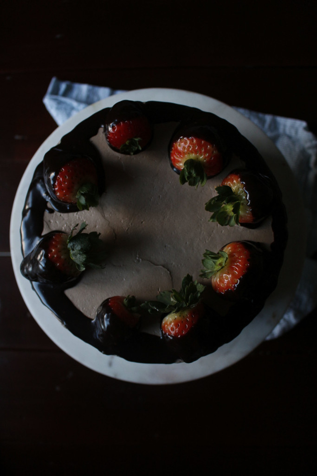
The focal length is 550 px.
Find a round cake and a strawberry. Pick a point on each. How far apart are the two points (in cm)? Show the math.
Round cake: pixel (154, 232), depth: about 41.6 cm
Strawberry: pixel (62, 256), depth: about 38.5 cm
Difference in the image plane: about 6.6 cm
Depth difference = 41.6 - 38.5 = 3.1 cm
Straight-line distance = sqrt(difference in the image plane^2 + depth difference^2) = sqrt(6.6^2 + 3.1^2) = 7.3 cm
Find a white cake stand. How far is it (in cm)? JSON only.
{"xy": [250, 331], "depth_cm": 42.8}
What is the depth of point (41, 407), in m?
0.54
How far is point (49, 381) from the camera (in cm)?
54.1
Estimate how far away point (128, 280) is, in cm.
41.3
